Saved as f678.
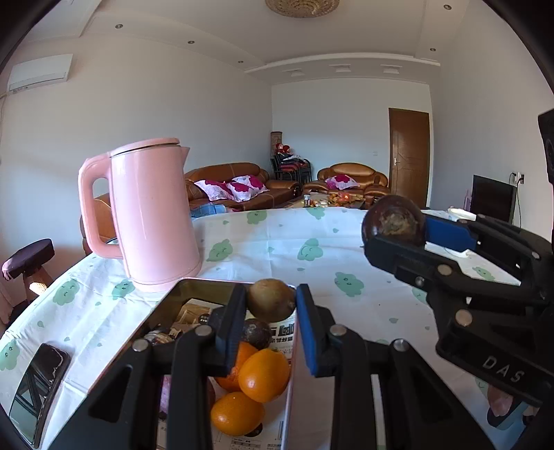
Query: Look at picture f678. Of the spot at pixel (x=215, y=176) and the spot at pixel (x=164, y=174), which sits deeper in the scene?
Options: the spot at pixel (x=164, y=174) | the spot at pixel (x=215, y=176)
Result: the spot at pixel (x=215, y=176)
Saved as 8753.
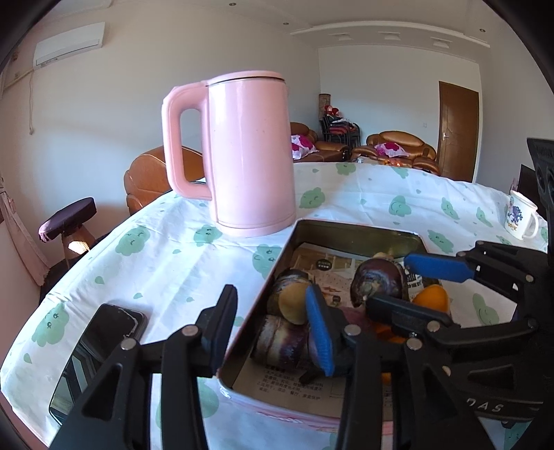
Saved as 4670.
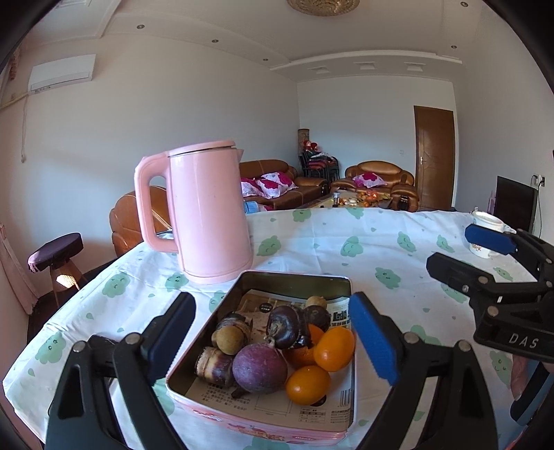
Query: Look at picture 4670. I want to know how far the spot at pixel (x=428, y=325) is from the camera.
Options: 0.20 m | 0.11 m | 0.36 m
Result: 0.20 m
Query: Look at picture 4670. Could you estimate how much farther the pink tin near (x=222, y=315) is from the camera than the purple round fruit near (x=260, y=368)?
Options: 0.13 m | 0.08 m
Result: 0.08 m
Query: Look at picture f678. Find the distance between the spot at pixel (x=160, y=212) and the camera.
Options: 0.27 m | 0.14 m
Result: 0.27 m
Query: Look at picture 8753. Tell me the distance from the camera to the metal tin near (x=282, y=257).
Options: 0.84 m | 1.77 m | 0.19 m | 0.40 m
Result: 0.19 m
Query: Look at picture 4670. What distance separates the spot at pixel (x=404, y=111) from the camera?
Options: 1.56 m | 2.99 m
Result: 2.99 m
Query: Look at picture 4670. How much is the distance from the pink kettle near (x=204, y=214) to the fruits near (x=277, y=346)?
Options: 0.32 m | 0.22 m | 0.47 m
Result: 0.22 m
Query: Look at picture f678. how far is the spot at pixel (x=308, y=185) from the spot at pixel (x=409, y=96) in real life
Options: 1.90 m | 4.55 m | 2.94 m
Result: 2.94 m
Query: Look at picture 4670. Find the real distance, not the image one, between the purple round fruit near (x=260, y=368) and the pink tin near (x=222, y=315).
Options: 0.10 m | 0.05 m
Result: 0.10 m
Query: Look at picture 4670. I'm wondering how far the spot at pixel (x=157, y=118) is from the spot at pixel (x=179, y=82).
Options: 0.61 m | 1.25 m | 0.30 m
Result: 0.61 m
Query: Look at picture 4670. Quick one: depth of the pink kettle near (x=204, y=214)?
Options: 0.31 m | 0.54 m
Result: 0.31 m
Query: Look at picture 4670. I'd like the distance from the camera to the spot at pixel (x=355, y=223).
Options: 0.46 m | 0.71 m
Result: 0.46 m
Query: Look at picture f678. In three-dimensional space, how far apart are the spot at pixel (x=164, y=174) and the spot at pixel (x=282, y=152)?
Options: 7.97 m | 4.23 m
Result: 4.23 m
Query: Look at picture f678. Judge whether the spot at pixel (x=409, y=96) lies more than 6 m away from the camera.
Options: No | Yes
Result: No
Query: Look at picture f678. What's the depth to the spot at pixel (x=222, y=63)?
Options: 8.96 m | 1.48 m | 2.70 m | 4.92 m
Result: 2.70 m
